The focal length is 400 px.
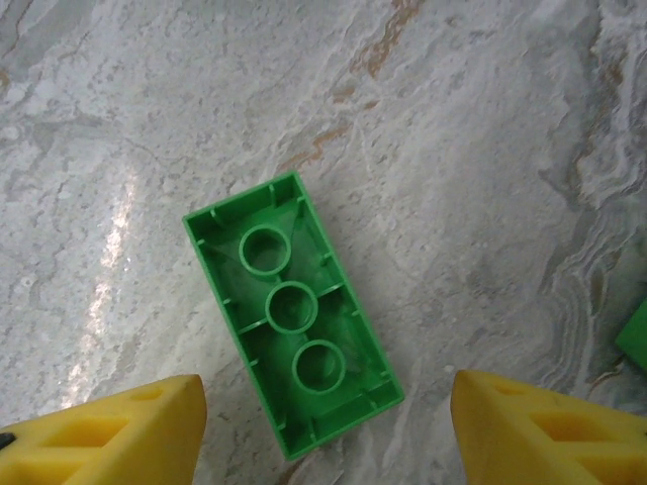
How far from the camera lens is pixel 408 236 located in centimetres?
12.6

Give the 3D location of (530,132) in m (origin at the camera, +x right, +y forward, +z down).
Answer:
(0.071, 0.136, -0.038)

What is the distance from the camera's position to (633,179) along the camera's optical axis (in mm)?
137

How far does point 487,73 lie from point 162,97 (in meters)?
0.11

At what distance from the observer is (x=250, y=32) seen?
0.439 ft

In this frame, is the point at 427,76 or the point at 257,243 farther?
the point at 427,76

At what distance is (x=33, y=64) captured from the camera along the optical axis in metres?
0.12

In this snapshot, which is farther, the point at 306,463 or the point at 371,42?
the point at 371,42

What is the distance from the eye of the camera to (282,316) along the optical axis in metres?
0.11

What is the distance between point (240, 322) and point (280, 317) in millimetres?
13

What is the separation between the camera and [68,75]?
12.6cm

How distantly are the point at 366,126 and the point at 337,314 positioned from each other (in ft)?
0.20

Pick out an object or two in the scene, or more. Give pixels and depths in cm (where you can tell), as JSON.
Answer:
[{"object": "green brick", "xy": [293, 338]}, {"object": "marbled table", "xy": [485, 152], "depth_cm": 13.4}]

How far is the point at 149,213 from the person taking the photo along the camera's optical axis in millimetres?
120

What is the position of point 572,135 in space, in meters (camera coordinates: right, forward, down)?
(0.087, 0.138, -0.038)

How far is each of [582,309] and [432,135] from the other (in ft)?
0.25

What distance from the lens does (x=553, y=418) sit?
71 millimetres
